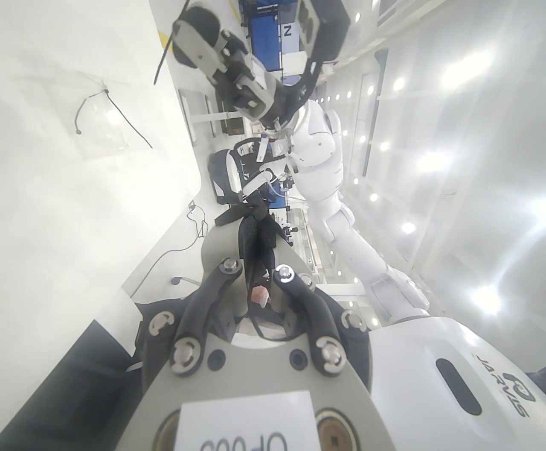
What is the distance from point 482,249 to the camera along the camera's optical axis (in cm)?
309.2

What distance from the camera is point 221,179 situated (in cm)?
233.6

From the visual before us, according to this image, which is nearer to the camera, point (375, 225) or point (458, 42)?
point (458, 42)

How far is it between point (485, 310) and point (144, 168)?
193.41 inches

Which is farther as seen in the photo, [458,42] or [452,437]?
[458,42]

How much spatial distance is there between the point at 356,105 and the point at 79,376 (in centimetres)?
691.6

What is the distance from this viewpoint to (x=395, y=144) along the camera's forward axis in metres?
4.363

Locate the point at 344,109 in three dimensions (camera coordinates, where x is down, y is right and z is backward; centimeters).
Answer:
(-362.3, 259.6, -600.4)

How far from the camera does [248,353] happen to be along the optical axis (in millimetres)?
63

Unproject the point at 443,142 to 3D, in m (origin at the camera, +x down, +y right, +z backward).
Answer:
(-1.489, 3.283, -3.456)

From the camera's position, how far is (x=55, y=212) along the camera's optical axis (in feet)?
0.740

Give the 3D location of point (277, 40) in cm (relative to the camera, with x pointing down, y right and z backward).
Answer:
(-430.6, 34.0, -447.7)

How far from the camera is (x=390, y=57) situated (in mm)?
4272

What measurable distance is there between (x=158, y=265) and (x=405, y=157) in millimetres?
5091

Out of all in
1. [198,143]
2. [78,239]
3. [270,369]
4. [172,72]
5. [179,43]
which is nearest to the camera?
[270,369]

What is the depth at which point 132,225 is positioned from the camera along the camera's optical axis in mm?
340

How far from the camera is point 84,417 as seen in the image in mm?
460

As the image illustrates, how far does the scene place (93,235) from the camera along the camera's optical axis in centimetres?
26.9

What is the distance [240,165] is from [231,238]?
8.348 feet

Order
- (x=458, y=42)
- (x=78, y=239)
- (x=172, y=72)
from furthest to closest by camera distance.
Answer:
1. (x=458, y=42)
2. (x=172, y=72)
3. (x=78, y=239)

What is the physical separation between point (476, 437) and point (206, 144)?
8.756ft

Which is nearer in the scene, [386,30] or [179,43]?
[179,43]

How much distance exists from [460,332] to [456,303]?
4542mm
